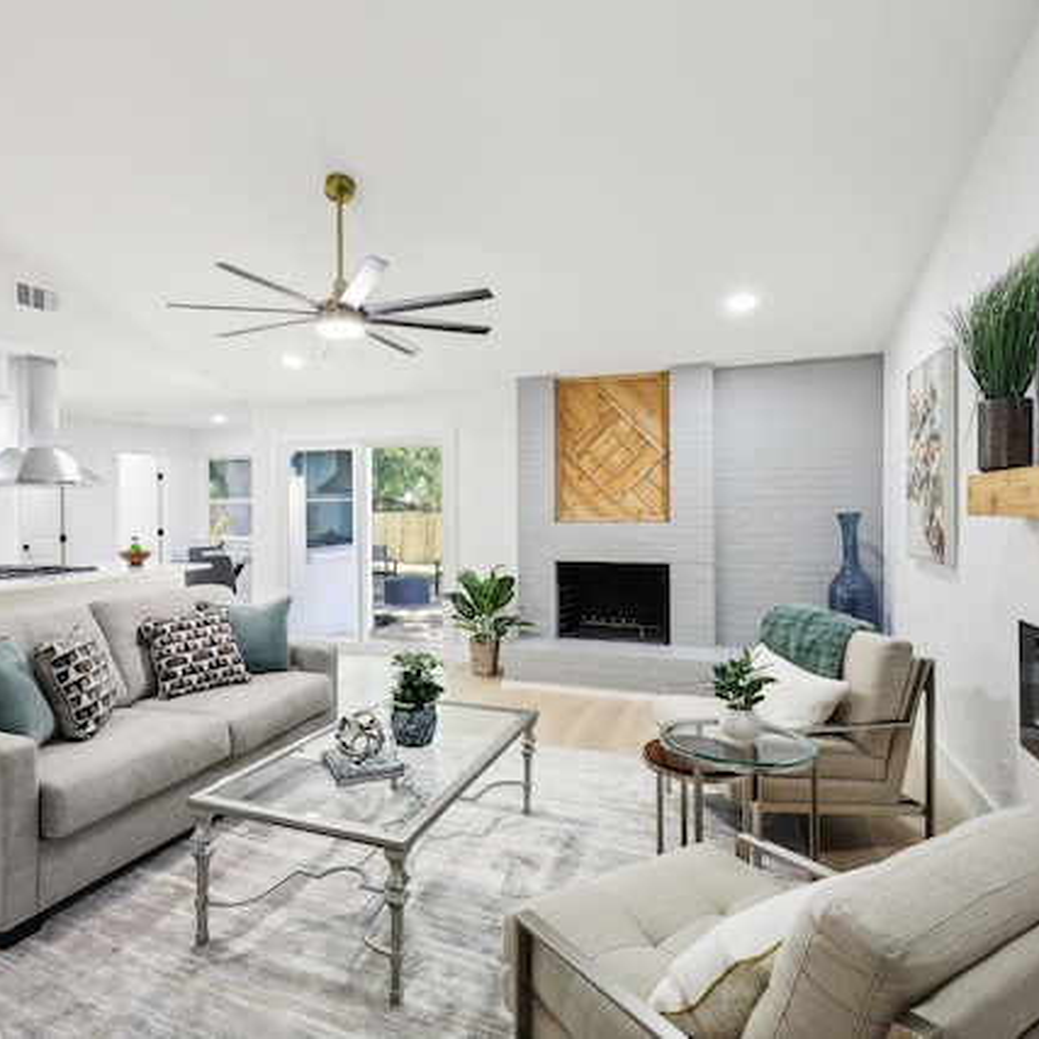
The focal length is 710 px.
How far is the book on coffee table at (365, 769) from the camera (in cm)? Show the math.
Opposite edges: (320, 761), (411, 769)
Physical span: about 30.9 cm
Span in the image = sqrt((411 - 320)^2 + (769 - 761)^2) = 91 px
Depth = focal length * physical span / span in the image = 710 * 30.9 / 91 = 241.1 cm
